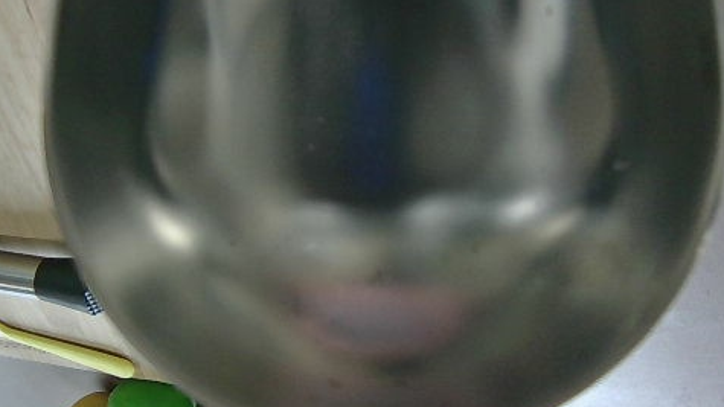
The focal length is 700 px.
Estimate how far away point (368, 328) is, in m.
0.09
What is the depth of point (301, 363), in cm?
9.4
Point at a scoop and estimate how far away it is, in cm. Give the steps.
Position in the image: (386, 118)
Edges: (49, 157), (718, 157)
Apparent size = 718 - 49 = 669 px
True size ≈ 9.7 cm
Depth = focal length · true size / apparent size = 700 · 9.7 / 669 = 10.1 cm
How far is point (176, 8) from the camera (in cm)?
10.3
